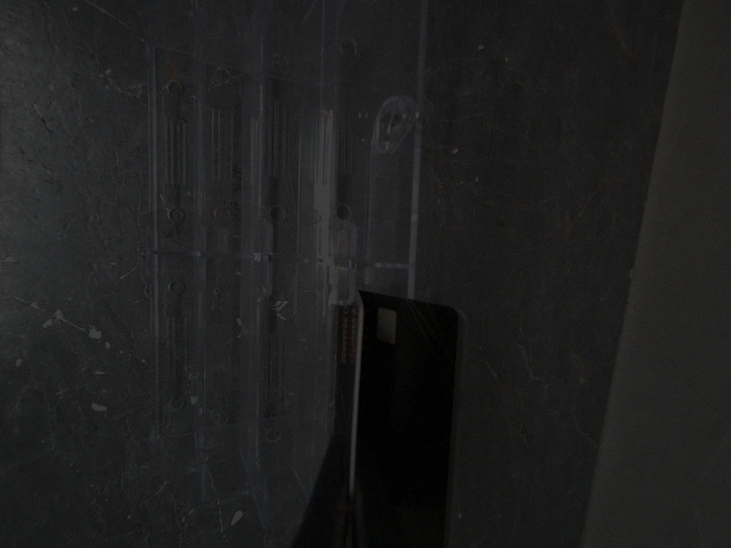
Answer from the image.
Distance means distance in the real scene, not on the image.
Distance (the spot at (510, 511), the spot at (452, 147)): 29.4 centimeters.
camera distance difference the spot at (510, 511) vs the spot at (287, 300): 8.8 centimeters.
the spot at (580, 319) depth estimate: 29.1 centimeters.
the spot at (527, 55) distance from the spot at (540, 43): 1.8 centimeters.
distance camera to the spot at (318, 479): 7.3 centimeters.
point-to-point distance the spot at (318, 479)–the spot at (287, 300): 12.7 centimeters.
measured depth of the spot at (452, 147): 22.5 centimeters.
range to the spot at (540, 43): 24.8 centimeters.
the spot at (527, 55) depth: 24.3 centimeters.
